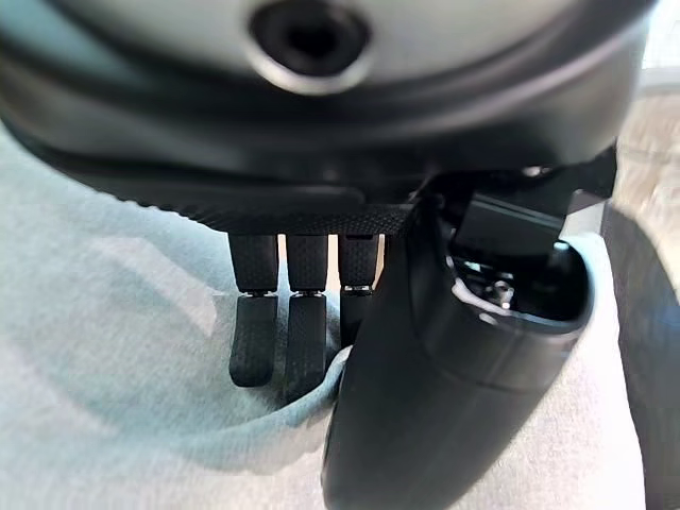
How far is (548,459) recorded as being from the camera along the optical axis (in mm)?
145

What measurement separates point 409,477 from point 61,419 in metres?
0.132

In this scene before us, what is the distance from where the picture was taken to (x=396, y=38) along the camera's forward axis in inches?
1.66

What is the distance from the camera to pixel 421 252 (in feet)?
0.216

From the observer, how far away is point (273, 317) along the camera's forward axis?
124 millimetres

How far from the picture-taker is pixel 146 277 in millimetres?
145

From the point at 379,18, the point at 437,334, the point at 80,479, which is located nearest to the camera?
the point at 379,18

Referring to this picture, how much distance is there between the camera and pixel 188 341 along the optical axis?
0.134 metres

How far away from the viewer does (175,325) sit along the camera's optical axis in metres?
0.136

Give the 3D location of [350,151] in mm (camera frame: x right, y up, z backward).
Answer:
(-1, 19, -52)

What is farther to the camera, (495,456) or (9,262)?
(9,262)

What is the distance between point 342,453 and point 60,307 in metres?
0.138

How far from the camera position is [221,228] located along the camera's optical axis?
86mm

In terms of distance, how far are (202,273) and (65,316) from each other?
0.205 ft

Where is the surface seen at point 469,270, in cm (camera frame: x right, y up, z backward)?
(2.4, -0.1, -6.7)

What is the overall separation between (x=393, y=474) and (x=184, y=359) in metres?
0.094

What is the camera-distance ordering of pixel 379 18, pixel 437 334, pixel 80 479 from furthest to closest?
1. pixel 80 479
2. pixel 437 334
3. pixel 379 18

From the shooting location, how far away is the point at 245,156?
53mm

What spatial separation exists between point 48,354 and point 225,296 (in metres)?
0.076

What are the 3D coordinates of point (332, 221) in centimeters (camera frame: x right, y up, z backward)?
(-0.6, 1.2, -8.1)

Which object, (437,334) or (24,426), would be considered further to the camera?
(24,426)

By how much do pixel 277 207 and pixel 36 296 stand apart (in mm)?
149

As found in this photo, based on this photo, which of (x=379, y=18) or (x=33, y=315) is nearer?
(x=379, y=18)
